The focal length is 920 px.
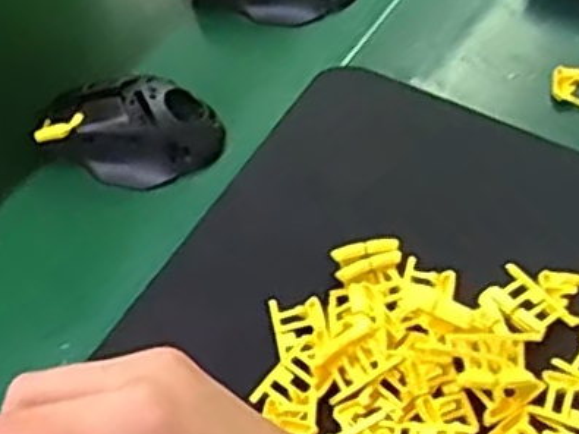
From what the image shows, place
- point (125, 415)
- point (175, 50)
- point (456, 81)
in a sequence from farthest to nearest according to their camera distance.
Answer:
point (175, 50)
point (456, 81)
point (125, 415)

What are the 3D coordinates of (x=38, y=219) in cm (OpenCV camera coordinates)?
(-14.6, 0.1, 52.9)

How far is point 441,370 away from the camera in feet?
1.47

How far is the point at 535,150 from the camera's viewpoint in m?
0.56

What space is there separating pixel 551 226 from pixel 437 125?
9.0cm

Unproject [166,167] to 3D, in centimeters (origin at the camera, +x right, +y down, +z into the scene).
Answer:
(-7.4, -2.9, 54.9)

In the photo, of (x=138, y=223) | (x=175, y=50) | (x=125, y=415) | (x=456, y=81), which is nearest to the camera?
(x=125, y=415)

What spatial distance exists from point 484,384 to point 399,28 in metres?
0.26

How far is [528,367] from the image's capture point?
0.46m

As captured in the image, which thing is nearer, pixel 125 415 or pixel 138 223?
pixel 125 415

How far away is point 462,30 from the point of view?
615 mm

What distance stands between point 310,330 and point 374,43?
0.741ft

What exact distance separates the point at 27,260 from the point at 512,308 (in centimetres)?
26.3

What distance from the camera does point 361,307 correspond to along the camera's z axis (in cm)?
46.3

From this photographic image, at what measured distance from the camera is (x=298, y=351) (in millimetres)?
461

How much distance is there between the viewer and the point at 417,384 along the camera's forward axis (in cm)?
44.2

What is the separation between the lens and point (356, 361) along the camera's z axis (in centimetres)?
44.5

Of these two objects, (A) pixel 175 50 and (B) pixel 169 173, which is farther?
(A) pixel 175 50

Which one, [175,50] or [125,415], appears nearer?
[125,415]

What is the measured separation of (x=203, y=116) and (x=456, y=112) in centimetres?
15.5

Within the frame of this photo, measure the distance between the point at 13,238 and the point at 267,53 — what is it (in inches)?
8.51

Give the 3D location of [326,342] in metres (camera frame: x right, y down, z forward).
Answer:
(0.018, 0.062, 0.459)

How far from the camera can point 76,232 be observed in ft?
1.73
